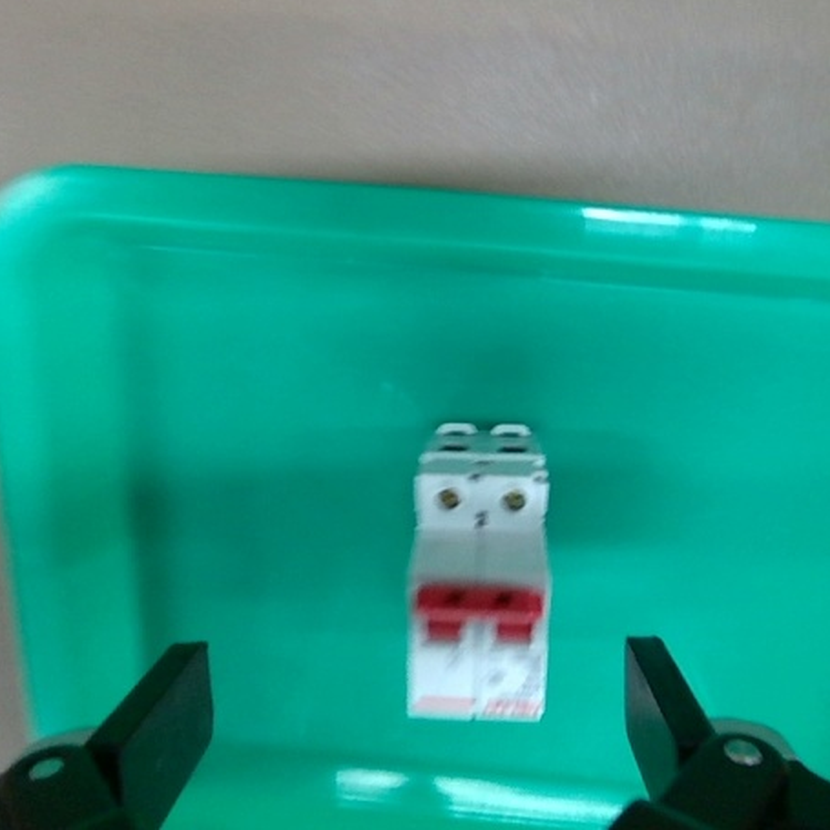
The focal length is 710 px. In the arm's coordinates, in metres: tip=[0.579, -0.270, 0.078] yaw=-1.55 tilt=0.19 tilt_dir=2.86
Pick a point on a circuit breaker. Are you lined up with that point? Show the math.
Circuit breaker: pixel (478, 577)
Going straight down, the gripper lands at: (422, 620)
Error right in the image: about 0.014 m
Error up in the image: about 0.011 m
Image right, in the arm's axes = (cos(yaw), sin(yaw)) = (cos(-1.55), sin(-1.55)) = (0.021, -1.000)
Image up, in the arm's axes = (-sin(yaw), cos(yaw)) = (1.000, 0.021)
Move = error right * image right + error up * image up = 0.014 * (0.021, -1.000) + 0.011 * (1.000, 0.021) = (0.011, -0.014) m
Target = tip + move = (0.579, -0.270) + (0.011, -0.014) = (0.590, -0.284) m
Length of the move = sqrt(0.011^2 + (-0.014)^2) = 0.018 m
Lined up (within 0.02 m)? 0.018 < 0.02, so yes
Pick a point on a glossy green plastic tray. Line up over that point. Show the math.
Glossy green plastic tray: pixel (97, 413)
Going straight down, the gripper lands at: (422, 620)
Error right in the image: about -0.112 m
Error up in the image: about 0.034 m
Image right, in the arm's axes = (cos(yaw), sin(yaw)) = (cos(-1.55), sin(-1.55)) = (0.021, -1.000)
Image up, in the arm's axes = (-sin(yaw), cos(yaw)) = (1.000, 0.021)
Move = error right * image right + error up * image up = -0.112 * (0.021, -1.000) + 0.034 * (1.000, 0.021) = (0.032, 0.113) m
Target = tip + move = (0.579, -0.270) + (0.032, 0.113) = (0.611, -0.157) m
Length of the move = sqrt(0.032^2 + 0.113^2) = 0.117 m
Lined up already (within 0.02 m)? 0.117 >= 0.02, so no
